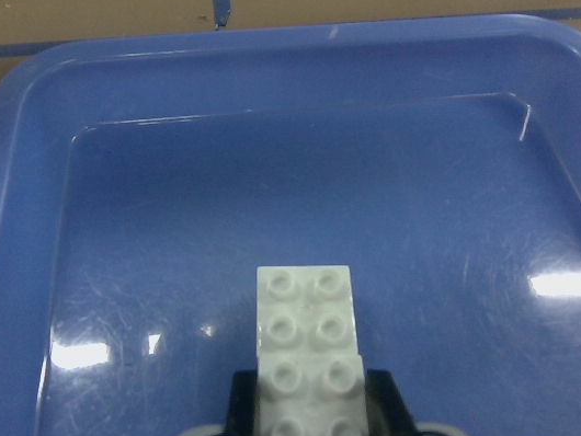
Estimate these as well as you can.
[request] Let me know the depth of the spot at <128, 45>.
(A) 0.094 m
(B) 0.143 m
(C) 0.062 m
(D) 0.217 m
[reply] (D) 0.217 m
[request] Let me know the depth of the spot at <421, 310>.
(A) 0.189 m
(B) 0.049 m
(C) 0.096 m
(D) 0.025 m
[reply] (A) 0.189 m
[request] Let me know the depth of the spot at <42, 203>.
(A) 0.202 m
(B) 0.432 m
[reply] (A) 0.202 m
